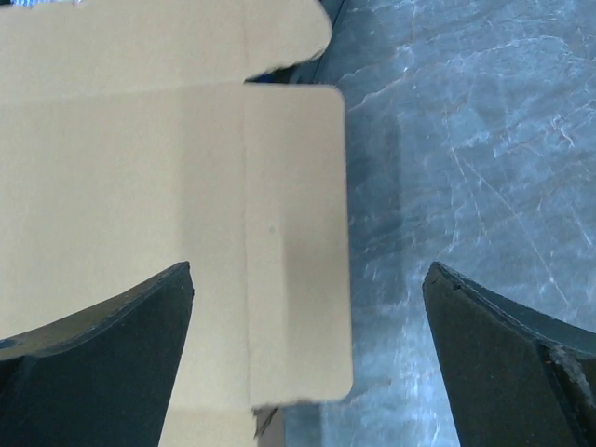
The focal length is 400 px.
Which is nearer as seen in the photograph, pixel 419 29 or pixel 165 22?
pixel 165 22

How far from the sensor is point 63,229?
0.790 feet

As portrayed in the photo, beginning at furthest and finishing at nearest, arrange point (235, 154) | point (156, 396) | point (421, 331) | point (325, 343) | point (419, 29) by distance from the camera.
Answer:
point (419, 29)
point (421, 331)
point (235, 154)
point (325, 343)
point (156, 396)

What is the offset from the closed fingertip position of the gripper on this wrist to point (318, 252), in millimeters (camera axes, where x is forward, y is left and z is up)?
(58, -7, 2)

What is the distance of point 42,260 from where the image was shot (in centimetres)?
24.2

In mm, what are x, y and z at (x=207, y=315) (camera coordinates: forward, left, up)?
(222, 49, -50)

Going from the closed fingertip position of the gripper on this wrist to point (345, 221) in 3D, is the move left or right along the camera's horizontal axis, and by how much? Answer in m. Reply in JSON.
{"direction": "right", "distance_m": 0.020}

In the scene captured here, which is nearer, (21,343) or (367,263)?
(21,343)

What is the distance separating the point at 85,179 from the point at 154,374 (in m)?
0.169

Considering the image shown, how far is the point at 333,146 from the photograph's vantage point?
209 mm

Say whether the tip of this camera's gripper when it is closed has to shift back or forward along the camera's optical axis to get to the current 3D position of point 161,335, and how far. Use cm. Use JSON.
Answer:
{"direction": "back", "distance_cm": 3.2}

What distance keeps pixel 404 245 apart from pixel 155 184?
0.161 meters

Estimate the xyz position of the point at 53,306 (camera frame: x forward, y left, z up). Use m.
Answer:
(0.238, 0.142, -0.049)

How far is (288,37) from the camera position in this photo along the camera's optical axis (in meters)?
0.218

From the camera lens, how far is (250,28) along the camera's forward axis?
22.7 centimetres

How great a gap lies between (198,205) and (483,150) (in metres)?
0.188

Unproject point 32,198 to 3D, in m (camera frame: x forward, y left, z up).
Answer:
(0.246, 0.160, 0.015)

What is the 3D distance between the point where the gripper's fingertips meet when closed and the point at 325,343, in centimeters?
7.0

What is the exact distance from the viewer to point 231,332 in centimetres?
21.9

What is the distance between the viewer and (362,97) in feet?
0.929

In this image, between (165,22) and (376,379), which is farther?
(376,379)

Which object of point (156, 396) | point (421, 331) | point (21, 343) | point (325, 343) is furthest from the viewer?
point (421, 331)

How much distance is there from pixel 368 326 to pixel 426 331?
0.038 m

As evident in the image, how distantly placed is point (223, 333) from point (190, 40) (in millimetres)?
168

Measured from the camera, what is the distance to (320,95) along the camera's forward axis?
0.212 meters

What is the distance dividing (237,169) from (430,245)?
13.6 cm

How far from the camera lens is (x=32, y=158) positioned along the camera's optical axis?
0.248 meters
